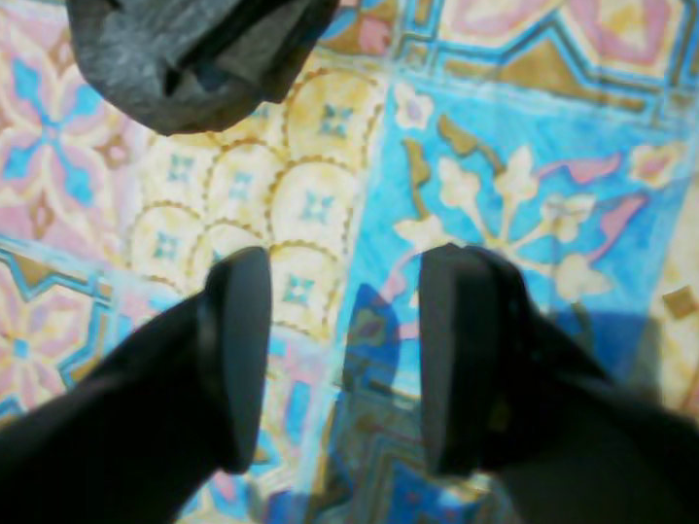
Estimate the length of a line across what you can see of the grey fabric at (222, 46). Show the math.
Actual size: about 8.7 cm
Opposite edges: (73, 46), (312, 46)
Size in the image = 312 - 73 = 239 px
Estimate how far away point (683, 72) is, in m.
0.16
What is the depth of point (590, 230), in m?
0.17
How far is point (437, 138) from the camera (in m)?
0.18
